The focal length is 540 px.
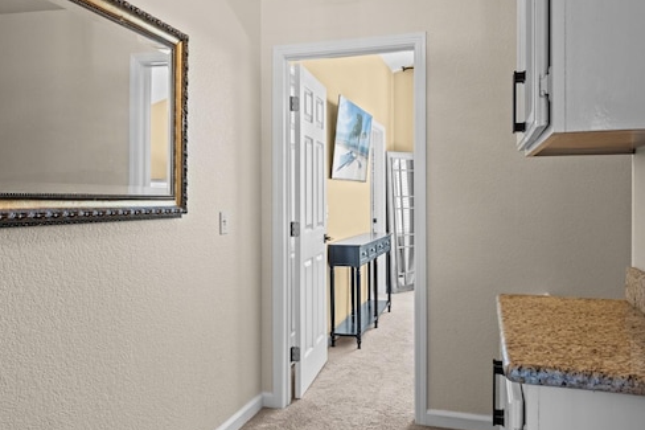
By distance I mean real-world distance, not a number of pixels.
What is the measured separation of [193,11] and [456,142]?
56.7 inches

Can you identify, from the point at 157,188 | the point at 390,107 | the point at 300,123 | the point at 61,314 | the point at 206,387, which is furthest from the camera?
the point at 390,107

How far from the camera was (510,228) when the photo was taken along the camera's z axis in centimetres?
273

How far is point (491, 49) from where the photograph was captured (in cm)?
272

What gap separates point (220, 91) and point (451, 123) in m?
1.20

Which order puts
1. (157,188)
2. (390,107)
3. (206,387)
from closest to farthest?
(157,188), (206,387), (390,107)

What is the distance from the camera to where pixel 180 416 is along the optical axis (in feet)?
7.75

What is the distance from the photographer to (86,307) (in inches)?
71.1

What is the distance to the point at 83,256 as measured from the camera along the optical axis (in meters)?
1.79

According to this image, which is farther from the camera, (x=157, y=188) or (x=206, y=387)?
(x=206, y=387)

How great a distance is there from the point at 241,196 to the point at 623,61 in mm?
2129

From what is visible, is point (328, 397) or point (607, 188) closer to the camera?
point (607, 188)

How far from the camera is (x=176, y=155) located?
7.45 ft

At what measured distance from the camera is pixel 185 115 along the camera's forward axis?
7.59ft

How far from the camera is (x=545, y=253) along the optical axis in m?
2.68

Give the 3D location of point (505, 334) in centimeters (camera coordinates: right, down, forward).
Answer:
(46, 30, 134)

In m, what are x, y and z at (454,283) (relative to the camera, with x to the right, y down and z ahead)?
(0.69, 0.36, 2.83)

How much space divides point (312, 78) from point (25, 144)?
2.16 m

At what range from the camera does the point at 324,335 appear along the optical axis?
388 cm

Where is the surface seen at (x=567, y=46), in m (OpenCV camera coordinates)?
(0.49, -0.34, 1.06)

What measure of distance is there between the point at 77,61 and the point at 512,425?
5.37 feet

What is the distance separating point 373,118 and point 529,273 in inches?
138
